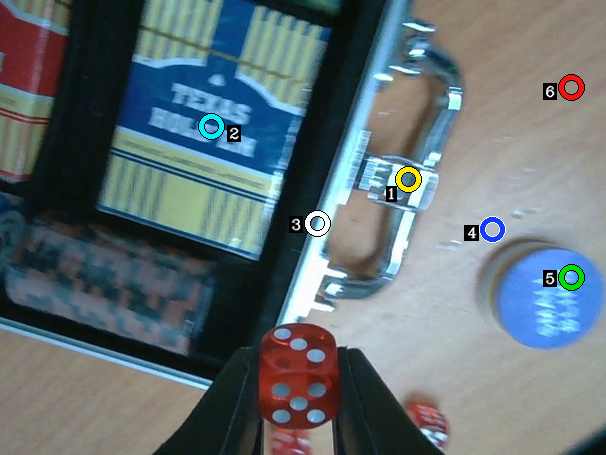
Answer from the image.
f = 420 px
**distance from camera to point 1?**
0.167 metres

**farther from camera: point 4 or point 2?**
Point 4

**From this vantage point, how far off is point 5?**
0.179 metres

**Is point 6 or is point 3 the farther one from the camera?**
Point 6

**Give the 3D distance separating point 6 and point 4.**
0.068 metres

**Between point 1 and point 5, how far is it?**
0.085 metres

